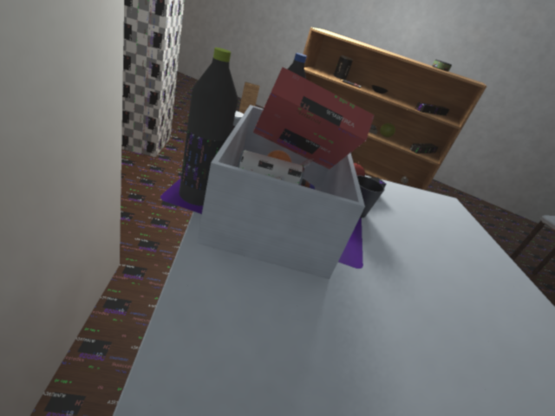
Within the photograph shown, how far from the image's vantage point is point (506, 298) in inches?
28.80

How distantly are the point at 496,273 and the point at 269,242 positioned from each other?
1.984ft

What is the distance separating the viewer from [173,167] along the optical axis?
83.50 inches

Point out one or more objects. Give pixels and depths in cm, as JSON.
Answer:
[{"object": "box", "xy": [312, 120], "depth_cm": 61.7}, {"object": "can", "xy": [271, 166], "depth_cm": 65.9}, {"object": "bottle", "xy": [207, 126], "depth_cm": 61.9}]

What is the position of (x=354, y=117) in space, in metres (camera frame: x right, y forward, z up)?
(0.145, 0.618, 0.171)

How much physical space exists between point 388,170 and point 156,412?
1.846 metres

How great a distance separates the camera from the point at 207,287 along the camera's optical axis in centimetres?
53.2

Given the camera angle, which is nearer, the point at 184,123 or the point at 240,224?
the point at 240,224

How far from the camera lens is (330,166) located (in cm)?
75.5

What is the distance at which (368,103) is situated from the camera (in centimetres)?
189.7

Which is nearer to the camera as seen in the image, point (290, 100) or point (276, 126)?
point (290, 100)

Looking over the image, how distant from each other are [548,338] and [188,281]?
0.710 metres

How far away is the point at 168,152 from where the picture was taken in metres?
2.272

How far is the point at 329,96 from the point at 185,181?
340mm

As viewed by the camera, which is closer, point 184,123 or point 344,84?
point 344,84

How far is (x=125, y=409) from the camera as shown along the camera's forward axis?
360mm

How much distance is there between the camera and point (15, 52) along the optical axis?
52.5cm

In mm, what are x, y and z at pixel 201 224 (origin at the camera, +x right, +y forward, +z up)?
(-136, 588, -29)
